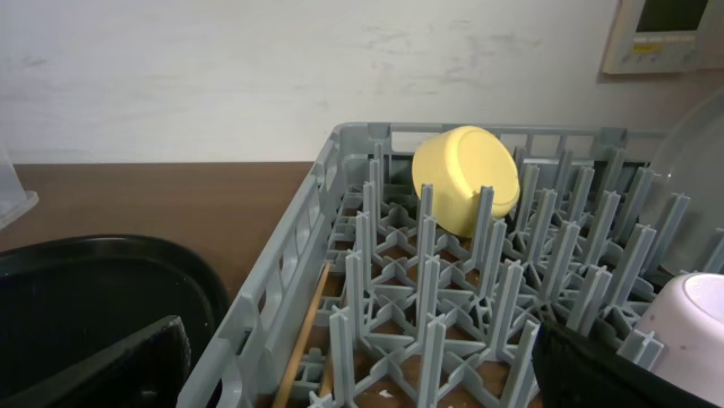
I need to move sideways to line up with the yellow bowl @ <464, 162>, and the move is 10 cm to the right.
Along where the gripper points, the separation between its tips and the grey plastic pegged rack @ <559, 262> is 18 cm.
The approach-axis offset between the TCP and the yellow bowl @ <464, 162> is 27 cm.
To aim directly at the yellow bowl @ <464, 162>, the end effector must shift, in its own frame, down.
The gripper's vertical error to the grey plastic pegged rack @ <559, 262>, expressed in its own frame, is 10 cm down.
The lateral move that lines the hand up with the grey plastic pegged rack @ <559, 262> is 16 cm to the right.
